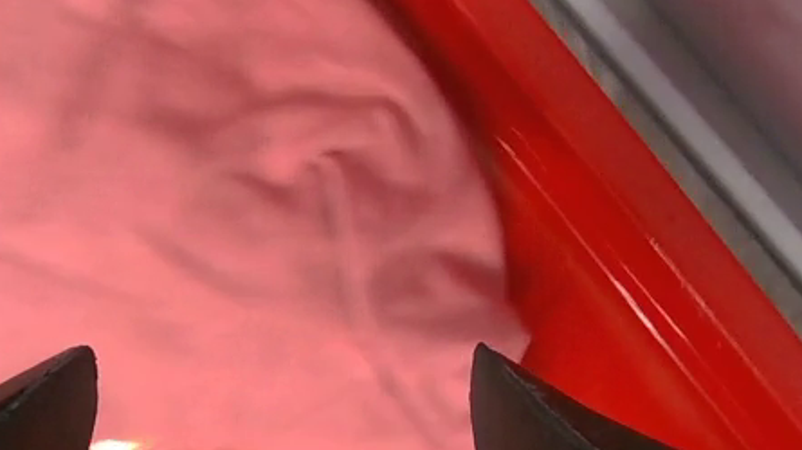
Exercise: find the lateral displacement from the fingertips to the cloth at (x=47, y=101). Report lengths in cm. Roughly is fine.
Answer: left by 8 centimeters
How far forward of the tool tip is the cloth at (x=47, y=101), along the tool axis? Report lengths in cm. Roughly is fine.
Answer: approximately 11 centimeters
